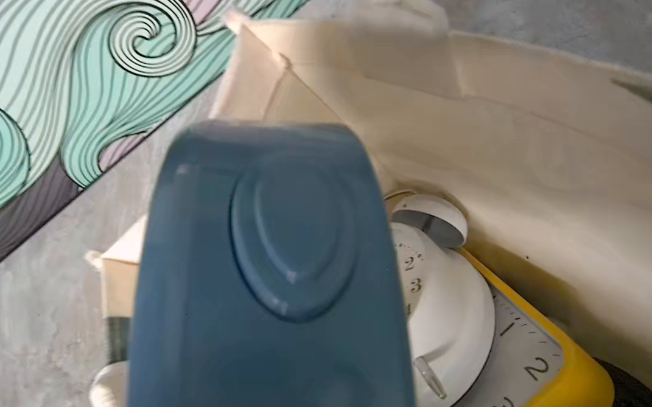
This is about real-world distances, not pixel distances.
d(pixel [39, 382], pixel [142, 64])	44.6 centimetres
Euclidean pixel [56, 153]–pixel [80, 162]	3.7 centimetres
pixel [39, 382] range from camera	52.5 centimetres
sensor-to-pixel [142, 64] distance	51.9 centimetres
